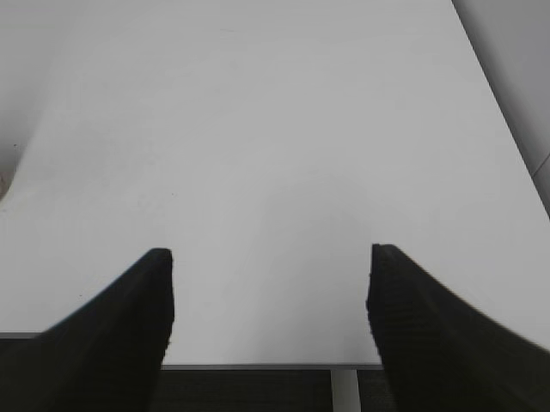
What's the distance to the surface at (430, 322) from the camera position? Use a full sentence. -> The range from the camera to the surface at (430, 322) is 81 mm.
Does the camera see the surface at (259, 231) from a shorter distance than the surface at (525, 59)? Answer yes or no. -> Yes
which of the surface at (405, 359) and the surface at (296, 51) does the camera see from farther away
Use a full sentence. -> Comparing the surface at (405, 359) with the surface at (296, 51), the object at greater depth is the surface at (296, 51).
Camera distance of the surface at (138, 284)? Use a full sentence. -> From the viewpoint of this photo, the surface at (138, 284) is 94 mm away.
What distance is there between the surface at (138, 284) and the surface at (405, 359)? Use a full sentence. -> In the real scene, the surface at (138, 284) and the surface at (405, 359) are separated by 62 mm, point to point.
